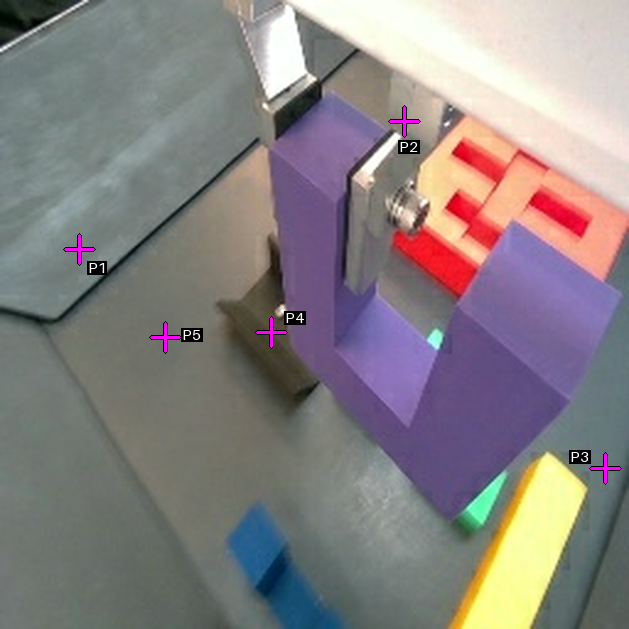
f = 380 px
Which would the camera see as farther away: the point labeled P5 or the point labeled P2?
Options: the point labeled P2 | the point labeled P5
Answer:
the point labeled P5
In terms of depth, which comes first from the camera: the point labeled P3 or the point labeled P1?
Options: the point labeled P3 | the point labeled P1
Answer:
the point labeled P3
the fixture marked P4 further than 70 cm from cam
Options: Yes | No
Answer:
No
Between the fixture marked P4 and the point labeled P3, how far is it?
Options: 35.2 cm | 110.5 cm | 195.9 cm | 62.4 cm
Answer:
35.2 cm
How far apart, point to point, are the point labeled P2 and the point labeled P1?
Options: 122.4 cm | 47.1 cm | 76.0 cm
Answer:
47.1 cm
